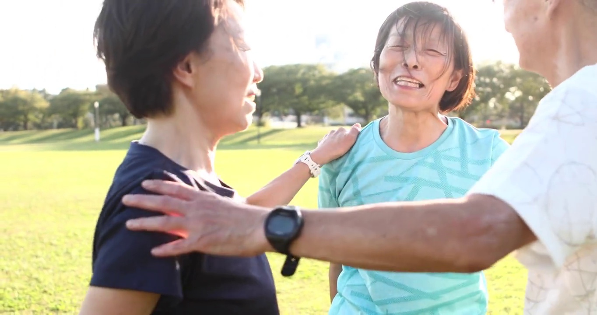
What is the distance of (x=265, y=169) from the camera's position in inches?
746

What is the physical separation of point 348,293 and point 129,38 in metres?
1.48

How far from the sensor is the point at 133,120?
72.3m

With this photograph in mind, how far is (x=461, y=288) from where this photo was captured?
2.38 m

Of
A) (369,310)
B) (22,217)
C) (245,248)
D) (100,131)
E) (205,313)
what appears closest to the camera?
(245,248)

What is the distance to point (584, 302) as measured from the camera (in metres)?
1.43

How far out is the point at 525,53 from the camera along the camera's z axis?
5.60 feet

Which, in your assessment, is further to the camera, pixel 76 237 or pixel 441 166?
pixel 76 237

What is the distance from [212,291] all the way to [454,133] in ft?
4.70

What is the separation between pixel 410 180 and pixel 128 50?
1375mm

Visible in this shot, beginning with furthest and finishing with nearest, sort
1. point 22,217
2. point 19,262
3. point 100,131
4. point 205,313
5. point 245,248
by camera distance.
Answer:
1. point 100,131
2. point 22,217
3. point 19,262
4. point 205,313
5. point 245,248

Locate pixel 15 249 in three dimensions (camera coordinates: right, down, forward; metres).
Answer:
(-3.73, 1.21, 7.24)

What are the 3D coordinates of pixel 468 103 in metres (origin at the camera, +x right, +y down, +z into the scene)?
(0.95, -0.30, 3.08)

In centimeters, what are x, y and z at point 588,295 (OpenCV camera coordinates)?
(75, 36, 142)

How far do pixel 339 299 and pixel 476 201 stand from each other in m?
1.47

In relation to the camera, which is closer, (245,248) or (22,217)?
(245,248)

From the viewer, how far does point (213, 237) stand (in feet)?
4.58

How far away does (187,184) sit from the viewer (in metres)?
1.80

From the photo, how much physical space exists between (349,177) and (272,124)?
220ft

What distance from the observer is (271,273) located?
2.16m

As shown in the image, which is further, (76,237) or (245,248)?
(76,237)

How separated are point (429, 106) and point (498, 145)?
371mm

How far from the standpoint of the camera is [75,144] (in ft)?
150
